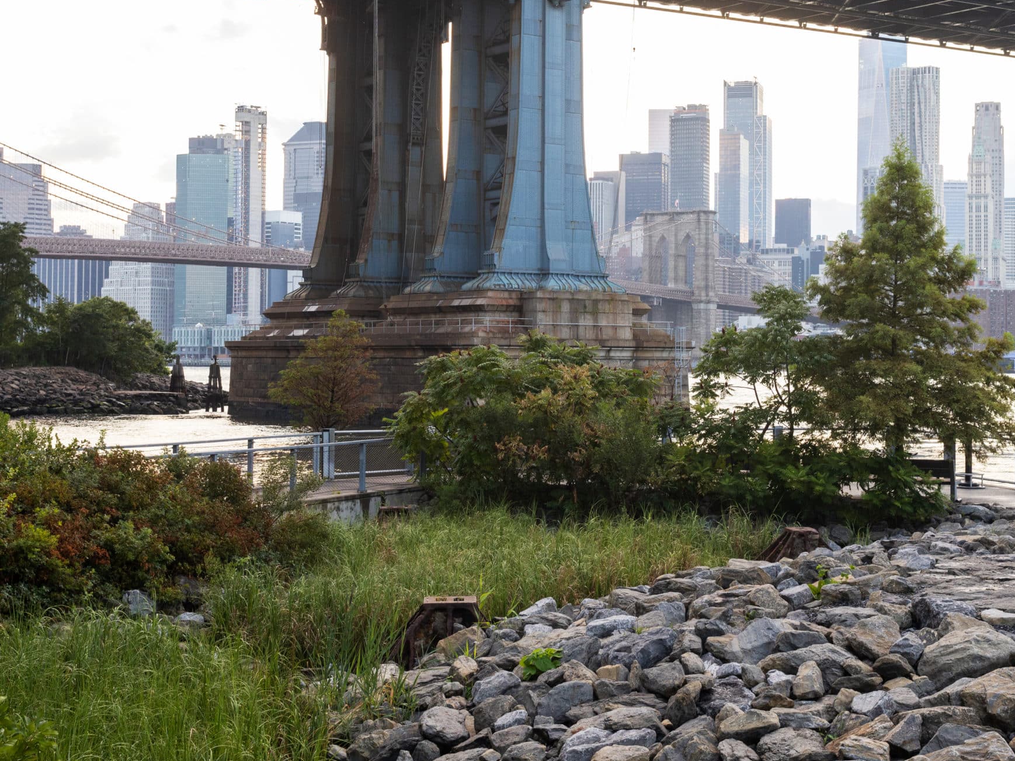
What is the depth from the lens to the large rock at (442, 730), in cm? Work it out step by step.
Opposite edges: (420, 728), (469, 728)
True size across the view ≈ 33.0 cm
Size in the image = 469 - 420 = 49 px
Focal length ≈ 1370 px
Distance = focal length · true size / size in the image = 1370 · 33.0 / 49 = 922.7 cm
